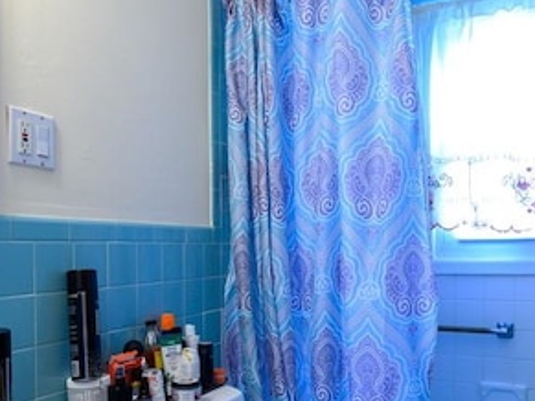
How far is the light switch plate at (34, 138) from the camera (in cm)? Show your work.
Edges: (31, 110), (31, 167)
Actual size ≈ 11.9 cm
Apparent size = 167 - 110 = 57 px
Focal length ≈ 530 px
Depth = focal length * actual size / apparent size = 530 * 11.9 / 57 = 110.6 cm
